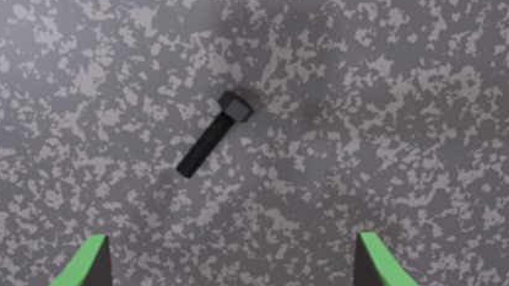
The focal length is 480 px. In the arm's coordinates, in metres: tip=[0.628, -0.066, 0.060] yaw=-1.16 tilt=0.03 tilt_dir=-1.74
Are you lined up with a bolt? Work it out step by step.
Bolt: pixel (215, 131)
Going straight down, the gripper lands at: (227, 126)
Offset right in the image ≈ -0.006 m
Offset up in the image ≈ 0.001 m
Image right, in the arm's axes = (cos(yaw), sin(yaw)) = (cos(-1.16), sin(-1.16)) = (0.399, -0.917)
Image up, in the arm's axes = (-sin(yaw), cos(yaw)) = (0.917, 0.399)
Move = offset right × image right + offset up × image up = -0.006 × (0.399, -0.917) + 0.001 × (0.917, 0.399) = (-0.001, 0.006) m
Target = tip + move = (0.628, -0.066) + (-0.001, 0.006) = (0.627, -0.060) m
Length of the move = √((-0.001)² + 0.006²) = 0.006 m
Lined up (within 0.02 m)? 0.006 < 0.02, so yes
